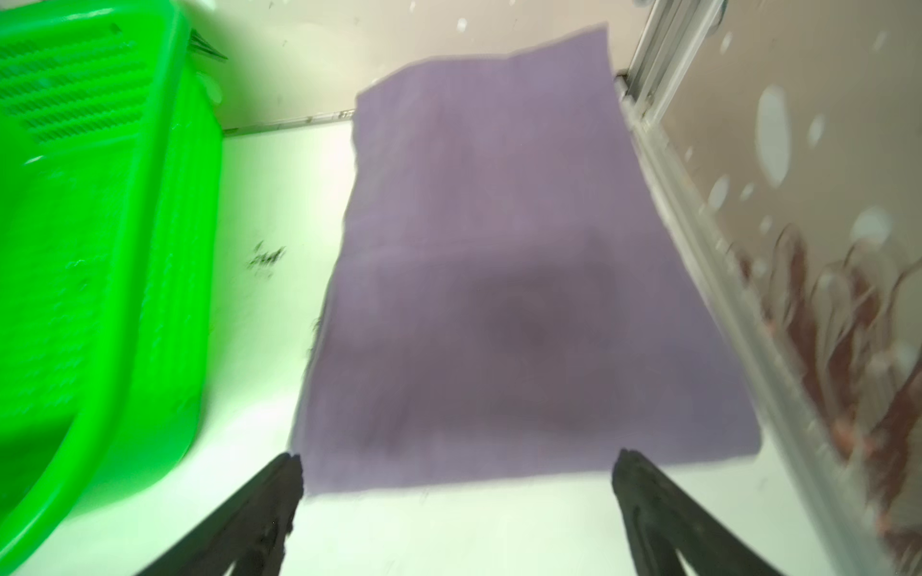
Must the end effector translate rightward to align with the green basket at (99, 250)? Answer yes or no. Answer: No.
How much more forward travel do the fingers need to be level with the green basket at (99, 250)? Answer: 18.8 centimetres.
